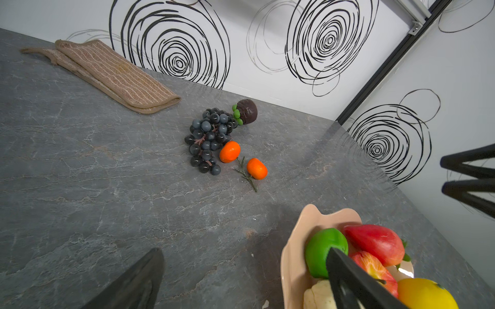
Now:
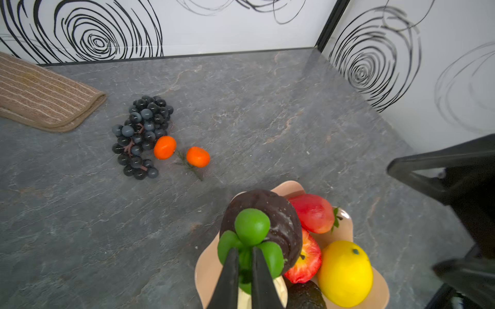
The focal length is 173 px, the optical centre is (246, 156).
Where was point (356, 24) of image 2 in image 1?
[373, 112]
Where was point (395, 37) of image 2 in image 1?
[408, 128]
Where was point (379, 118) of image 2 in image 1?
[398, 189]
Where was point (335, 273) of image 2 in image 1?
[420, 308]
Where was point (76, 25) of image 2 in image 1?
[170, 46]
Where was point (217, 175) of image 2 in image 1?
[269, 192]
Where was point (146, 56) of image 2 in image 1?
[209, 85]
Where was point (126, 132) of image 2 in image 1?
[205, 127]
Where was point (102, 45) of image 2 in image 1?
[181, 66]
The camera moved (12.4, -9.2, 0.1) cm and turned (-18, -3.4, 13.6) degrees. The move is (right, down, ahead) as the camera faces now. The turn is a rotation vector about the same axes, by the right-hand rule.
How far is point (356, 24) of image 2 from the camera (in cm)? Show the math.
In image 1: (373, 112)
Lens distortion: small, but non-square pixels can throw off triangulation
Estimated depth ≈ 61.4 cm
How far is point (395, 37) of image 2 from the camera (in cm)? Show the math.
In image 1: (408, 128)
Lens distortion: small, but non-square pixels can throw off triangulation
Estimated depth ≈ 52.9 cm
